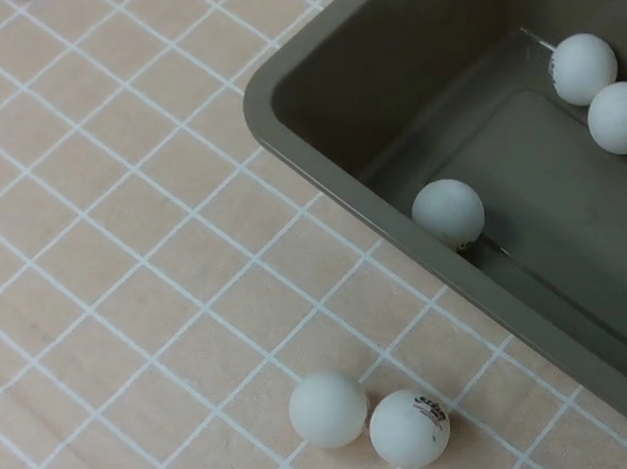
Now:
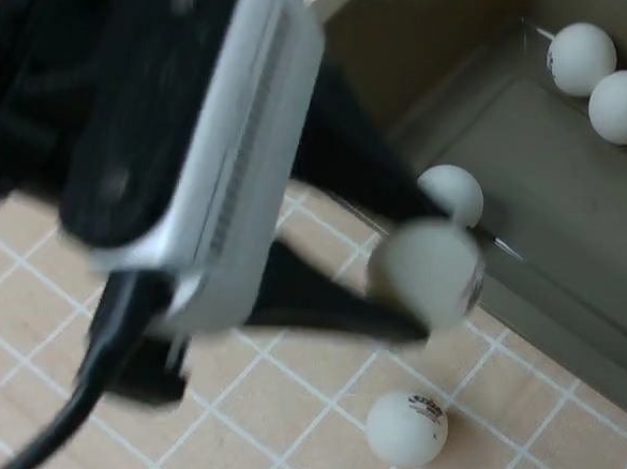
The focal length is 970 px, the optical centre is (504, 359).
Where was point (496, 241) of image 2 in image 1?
[500, 250]
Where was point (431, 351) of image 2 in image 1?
[435, 356]
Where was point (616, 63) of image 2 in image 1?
[617, 74]
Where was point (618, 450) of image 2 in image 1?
[618, 457]
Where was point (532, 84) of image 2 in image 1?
[534, 94]
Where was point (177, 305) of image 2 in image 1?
moved
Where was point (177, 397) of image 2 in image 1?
moved
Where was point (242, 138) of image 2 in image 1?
moved
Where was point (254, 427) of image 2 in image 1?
[259, 430]
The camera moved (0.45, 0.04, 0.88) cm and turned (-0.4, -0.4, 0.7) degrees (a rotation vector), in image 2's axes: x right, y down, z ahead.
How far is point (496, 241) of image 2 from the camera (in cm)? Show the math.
Match in image 1: (500, 250)
Lens distortion: small
Corrected for the turn = (500, 250) rotated by (0.4, 0.4, -0.7) degrees = (505, 243)
Disparity in x = 505 - 496 = 9 px, too small to triangulate
Depth ≈ 54.7 cm
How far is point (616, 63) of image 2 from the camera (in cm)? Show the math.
Match in image 1: (617, 74)
Lens distortion: small
Corrected for the turn = (617, 74) rotated by (0.4, 0.4, -0.7) degrees = (621, 65)
Disparity in x = 621 - 616 = 5 px, too small to triangulate
Depth ≈ 58.2 cm
